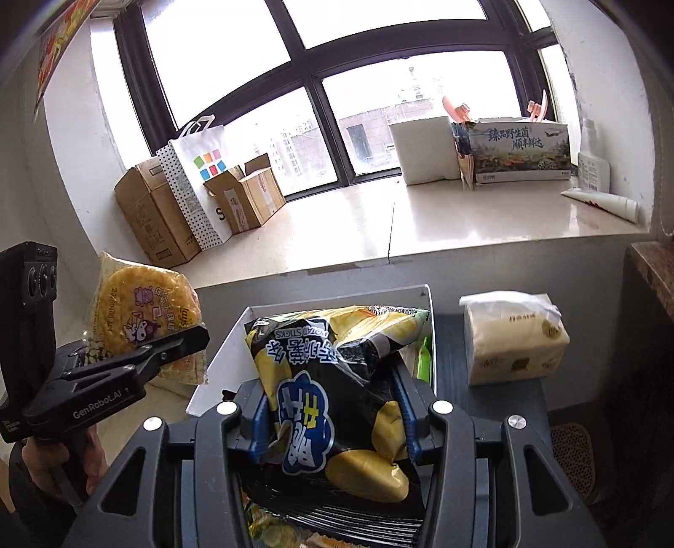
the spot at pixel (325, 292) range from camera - 456 millimetres
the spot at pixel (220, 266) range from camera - 614 millimetres
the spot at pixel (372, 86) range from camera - 650 millimetres
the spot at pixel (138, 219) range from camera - 713 millimetres
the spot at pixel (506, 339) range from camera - 250 millimetres
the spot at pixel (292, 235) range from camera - 602 millimetres
